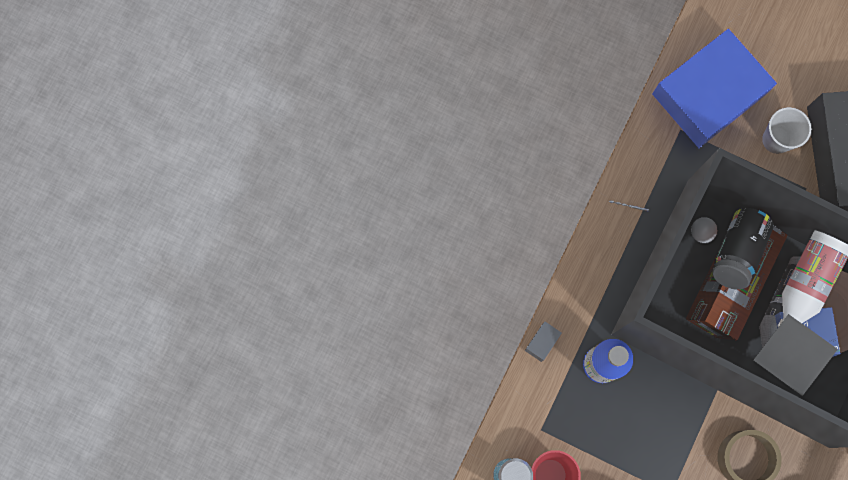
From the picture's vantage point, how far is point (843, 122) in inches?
78.90

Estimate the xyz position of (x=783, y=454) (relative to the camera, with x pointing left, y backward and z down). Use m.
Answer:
(-0.591, -1.988, 0.352)

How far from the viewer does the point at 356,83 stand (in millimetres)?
2951

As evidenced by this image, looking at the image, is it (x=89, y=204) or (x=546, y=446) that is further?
(x=89, y=204)

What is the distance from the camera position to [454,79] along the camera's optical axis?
2.954m

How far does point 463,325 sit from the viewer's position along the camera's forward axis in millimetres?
2847

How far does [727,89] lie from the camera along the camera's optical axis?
203.2cm

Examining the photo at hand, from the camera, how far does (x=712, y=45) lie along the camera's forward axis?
80.54 inches

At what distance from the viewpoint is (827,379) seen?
2.007 meters

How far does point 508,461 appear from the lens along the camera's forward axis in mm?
1854

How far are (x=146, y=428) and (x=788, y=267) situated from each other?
5.044 feet

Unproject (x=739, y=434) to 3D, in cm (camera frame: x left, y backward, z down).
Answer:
(-50.7, -194.6, 31.3)

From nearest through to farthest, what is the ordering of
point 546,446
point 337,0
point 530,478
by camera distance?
point 530,478
point 546,446
point 337,0

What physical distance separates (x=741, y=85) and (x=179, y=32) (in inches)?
58.79

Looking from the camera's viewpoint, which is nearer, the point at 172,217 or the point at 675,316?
the point at 675,316

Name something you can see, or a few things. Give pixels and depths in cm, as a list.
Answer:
- cup (786,131): 208.1 cm
- block (543,341): 197.9 cm

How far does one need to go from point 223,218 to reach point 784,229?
1.385 metres

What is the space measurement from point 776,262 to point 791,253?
30mm
